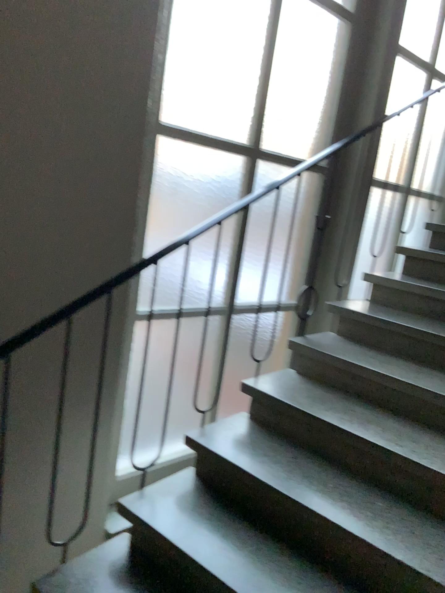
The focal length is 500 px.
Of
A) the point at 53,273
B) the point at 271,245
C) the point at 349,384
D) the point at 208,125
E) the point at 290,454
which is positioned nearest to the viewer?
the point at 53,273

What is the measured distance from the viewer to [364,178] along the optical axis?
9.56 feet

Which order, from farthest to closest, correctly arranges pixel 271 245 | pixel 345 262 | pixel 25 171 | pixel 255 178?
1. pixel 271 245
2. pixel 345 262
3. pixel 255 178
4. pixel 25 171

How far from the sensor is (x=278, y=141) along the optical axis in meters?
2.72

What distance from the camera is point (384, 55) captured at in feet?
9.41

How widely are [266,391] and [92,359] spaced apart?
2.39 ft

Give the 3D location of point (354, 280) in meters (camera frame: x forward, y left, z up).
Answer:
(2.79, -0.75, 0.05)

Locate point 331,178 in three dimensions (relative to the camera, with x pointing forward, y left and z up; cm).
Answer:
(292, -64, 66)

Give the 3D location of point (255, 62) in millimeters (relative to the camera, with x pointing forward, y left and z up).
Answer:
(2514, -168, 1151)

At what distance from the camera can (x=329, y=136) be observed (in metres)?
2.94

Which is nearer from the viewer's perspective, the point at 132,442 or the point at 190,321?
the point at 132,442

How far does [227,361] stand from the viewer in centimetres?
282

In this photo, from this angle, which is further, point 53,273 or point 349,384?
point 349,384

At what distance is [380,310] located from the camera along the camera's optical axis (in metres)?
2.70

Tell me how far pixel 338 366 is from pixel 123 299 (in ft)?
3.26

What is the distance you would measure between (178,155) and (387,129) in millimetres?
1822

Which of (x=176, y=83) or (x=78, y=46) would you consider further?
(x=176, y=83)

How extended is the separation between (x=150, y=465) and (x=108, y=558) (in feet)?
1.48

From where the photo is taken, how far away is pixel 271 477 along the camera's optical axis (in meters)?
1.75

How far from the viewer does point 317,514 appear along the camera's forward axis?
157 cm

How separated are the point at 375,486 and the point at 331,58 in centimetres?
238

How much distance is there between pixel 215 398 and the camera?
2.83 meters

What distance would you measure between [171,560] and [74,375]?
2.41 feet
